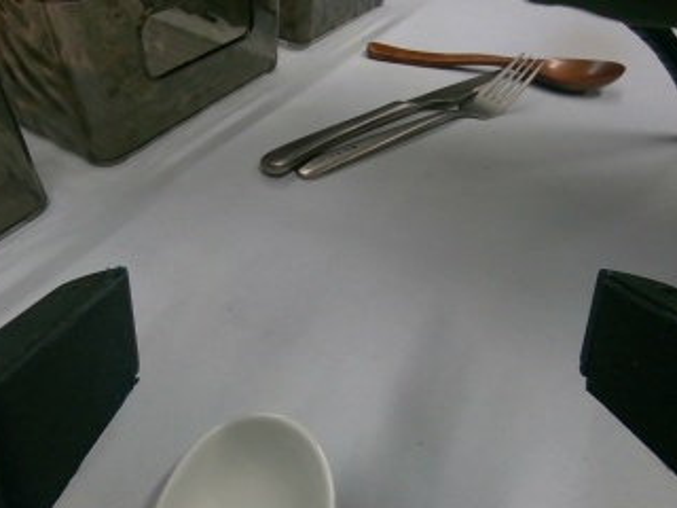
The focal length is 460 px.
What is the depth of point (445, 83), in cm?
31.9
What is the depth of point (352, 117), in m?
0.274
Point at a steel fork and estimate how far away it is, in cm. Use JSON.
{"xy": [430, 117], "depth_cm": 27.6}
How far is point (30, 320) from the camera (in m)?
0.065
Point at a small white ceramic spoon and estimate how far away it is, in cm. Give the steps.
Position in the image: (250, 466)
Endpoints: (180, 460), (326, 460)
Size in the image = 326 - 180 = 146 px
Actual size ≈ 4.0 cm
Distance from the camera = focal length * actual size / size in the image = 460 * 4.0 / 146 = 12.6 cm
